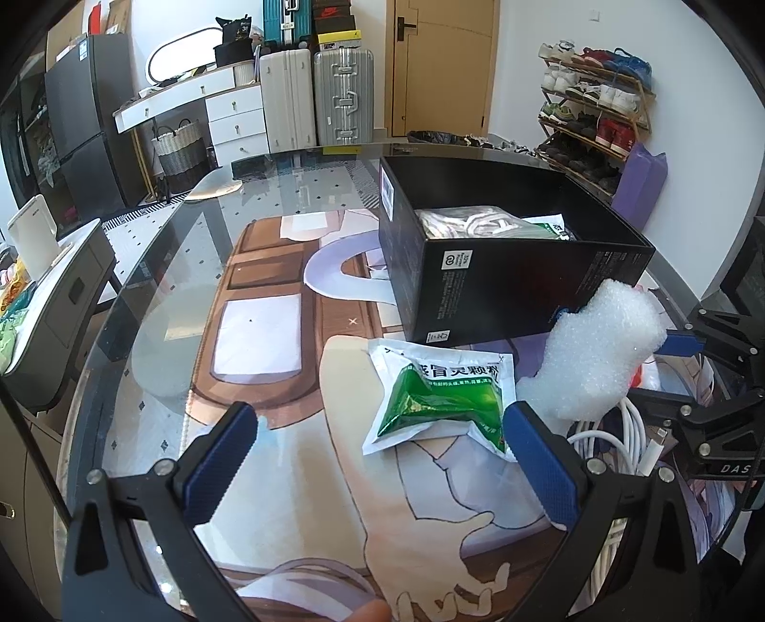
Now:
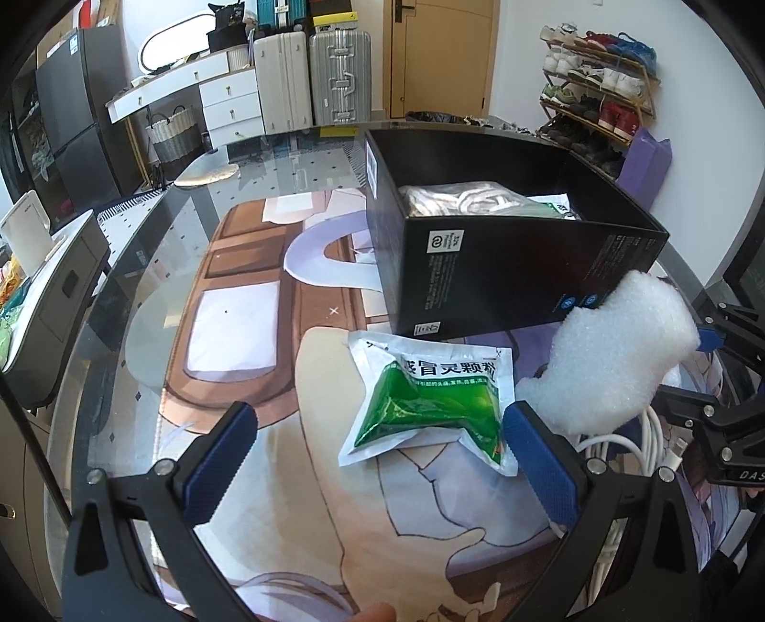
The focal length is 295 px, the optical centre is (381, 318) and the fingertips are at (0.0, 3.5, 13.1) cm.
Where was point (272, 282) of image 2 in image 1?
[294, 294]
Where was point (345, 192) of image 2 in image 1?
[357, 212]
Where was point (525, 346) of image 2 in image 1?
[523, 351]
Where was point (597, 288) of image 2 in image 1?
[587, 299]
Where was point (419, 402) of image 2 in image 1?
[433, 398]
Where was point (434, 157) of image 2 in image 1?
[443, 182]
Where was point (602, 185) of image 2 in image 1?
[593, 206]
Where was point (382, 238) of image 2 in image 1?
[398, 256]
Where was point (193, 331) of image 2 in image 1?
[219, 338]
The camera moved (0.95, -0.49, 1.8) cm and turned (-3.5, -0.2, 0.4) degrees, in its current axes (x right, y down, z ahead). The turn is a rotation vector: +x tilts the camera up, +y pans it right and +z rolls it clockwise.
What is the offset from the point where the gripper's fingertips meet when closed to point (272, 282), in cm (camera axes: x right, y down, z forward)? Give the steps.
Match in image 1: (294, 294)
Lens distortion: too large to triangulate
Estimated depth: about 17.6 cm
Right of the camera: about -6.8 cm
Down from the camera: about -2.3 cm
From the fingertips = (right, down, depth) - fingertips = (-6.8, -2.3, 17.6) - (0.0, 3.5, 13.1) = (-6.8, -5.8, 4.5) cm
If I closed now, would that point be between the fingertips? no
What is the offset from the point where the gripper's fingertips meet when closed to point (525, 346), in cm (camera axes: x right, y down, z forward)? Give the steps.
Match in image 1: (523, 351)
Lens distortion: too large to triangulate
Estimated depth: about 14.9 cm
Right of the camera: about 8.0 cm
Down from the camera: about 1.6 cm
From the fingertips = (right, down, depth) - fingertips = (8.0, 1.6, 14.9) - (0.0, 3.5, 13.1) = (8.0, -1.9, 1.8) cm
If I closed now, would that point be between the fingertips? no
